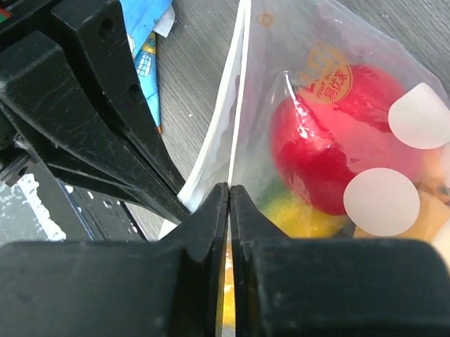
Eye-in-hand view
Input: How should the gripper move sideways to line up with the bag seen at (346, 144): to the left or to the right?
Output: Right.
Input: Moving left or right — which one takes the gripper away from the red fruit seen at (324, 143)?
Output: Left.
